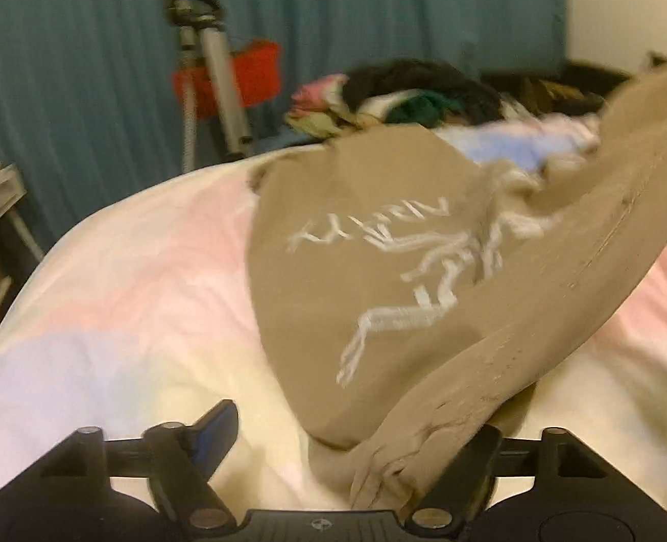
- From the viewpoint of this shot, is point (525, 43) under 60 cm away?
[1] Yes
[2] No
- 2
- Does the camera see point (295, 404) at a greater distance than point (145, 181)?
[1] No
[2] Yes
- 1
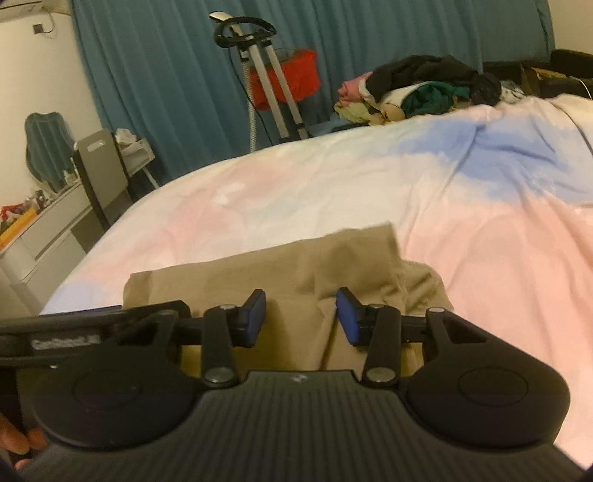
- From the viewpoint of this shot, is point (200, 159) under 300 cm away?
[1] Yes
[2] No
- 1
- Does the camera see point (478, 185) at a greater distance than point (164, 60)?
[1] Yes
[2] No
- 2
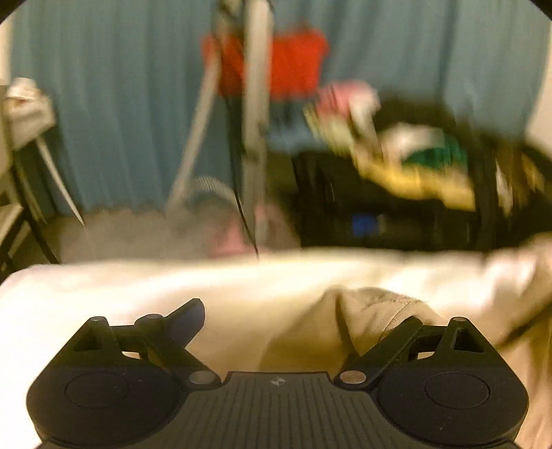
- From the viewpoint of this shot, is point (260, 187) under 30 cm away?
[1] No
[2] Yes
- 1
- Does the camera see point (111, 206) at a greater distance than point (319, 209)?
[1] Yes
[2] No
- 1
